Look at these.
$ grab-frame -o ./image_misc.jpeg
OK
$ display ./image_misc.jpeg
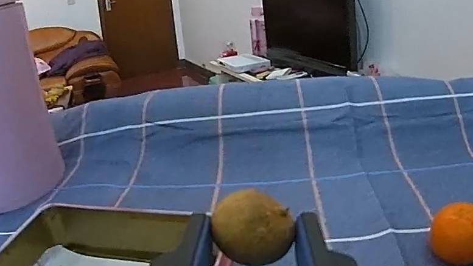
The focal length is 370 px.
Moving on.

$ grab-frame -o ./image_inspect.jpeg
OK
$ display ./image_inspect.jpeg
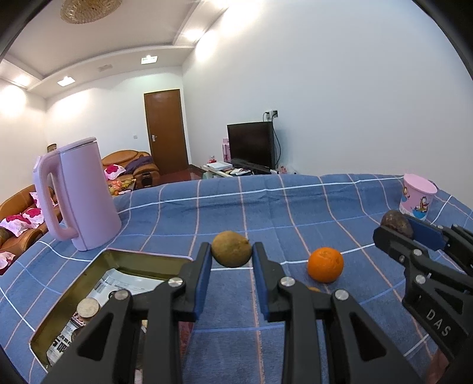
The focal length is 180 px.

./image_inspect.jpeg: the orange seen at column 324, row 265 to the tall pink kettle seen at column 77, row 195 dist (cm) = 41.1
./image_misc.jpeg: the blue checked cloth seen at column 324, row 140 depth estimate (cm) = 38.0
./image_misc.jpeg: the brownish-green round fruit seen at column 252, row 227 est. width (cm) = 2.7
